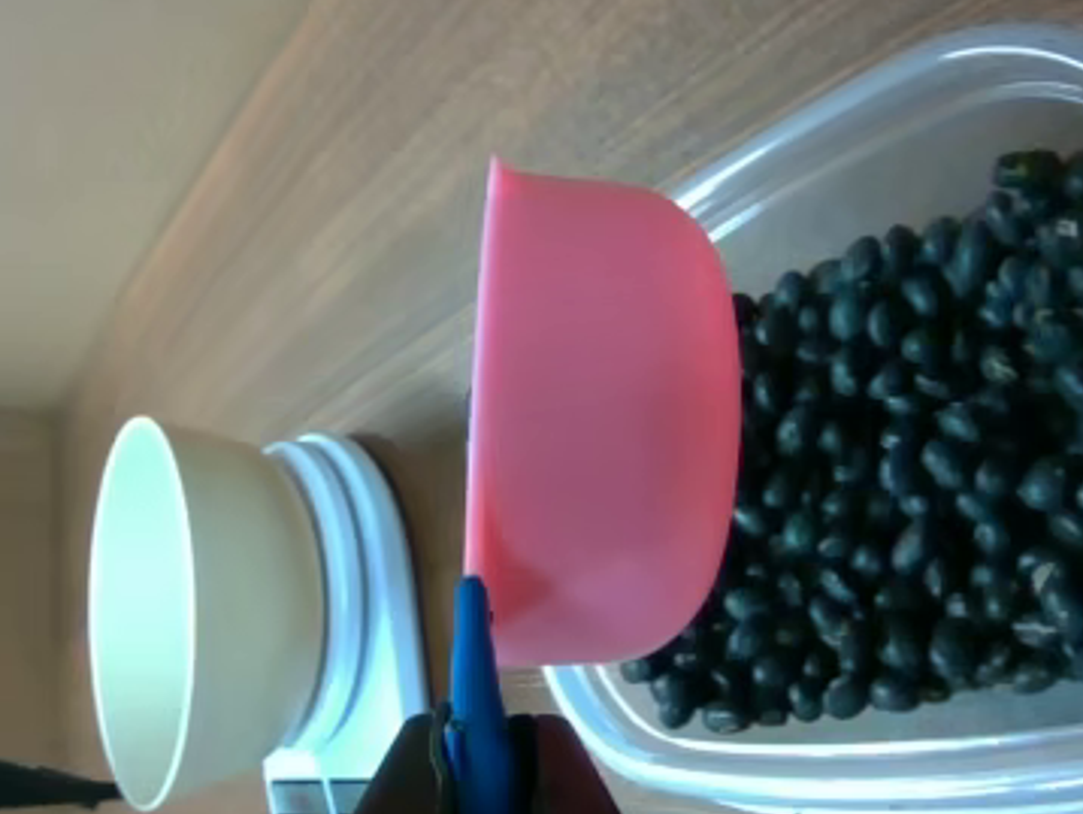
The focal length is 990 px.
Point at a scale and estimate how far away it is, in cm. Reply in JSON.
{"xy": [370, 691], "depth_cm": 40.7}
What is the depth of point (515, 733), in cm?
8.6
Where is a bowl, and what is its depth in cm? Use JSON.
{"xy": [204, 603], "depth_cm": 35.8}
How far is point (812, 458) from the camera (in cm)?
20.2
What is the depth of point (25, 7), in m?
0.532
